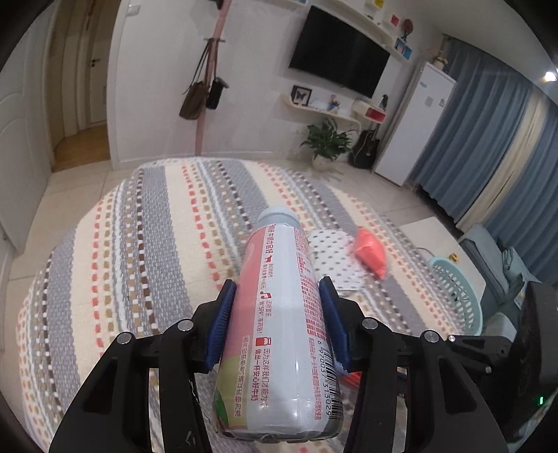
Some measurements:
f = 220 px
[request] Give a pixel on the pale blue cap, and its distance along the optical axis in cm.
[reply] (279, 216), 16.5 cm
